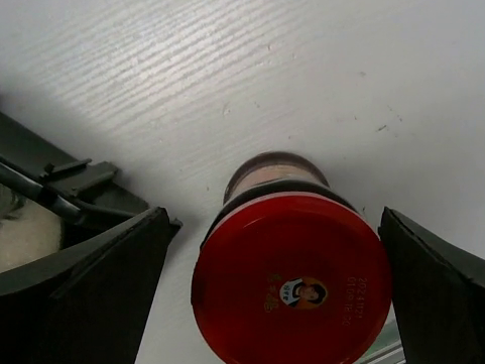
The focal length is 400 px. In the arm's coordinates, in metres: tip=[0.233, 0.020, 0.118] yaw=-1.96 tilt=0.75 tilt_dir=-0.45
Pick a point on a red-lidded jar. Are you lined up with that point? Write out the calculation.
Red-lidded jar: pixel (290, 293)
Where the gripper would land if lowered vertically: (274, 218)
Gap right in the image ≈ 0.004 m
Gap up in the image ≈ -0.016 m
Image right, in the arm's axes = (cos(yaw), sin(yaw)) = (cos(-1.96), sin(-1.96)) = (-0.379, -0.925)
Image up, in the arm's axes = (-sin(yaw), cos(yaw)) = (0.925, -0.379)
Move = gap right · image right + gap up · image up = 0.004 · (-0.379, -0.925) + (-0.016) · (0.925, -0.379) = (-0.016, 0.002) m
Goal = tip + move = (0.233, 0.020) + (-0.016, 0.002) = (0.217, 0.022) m
Distance to move = √((-0.016)² + 0.002²) = 0.016 m
Lined up (within 0.02 m)? 0.016 < 0.02, so yes
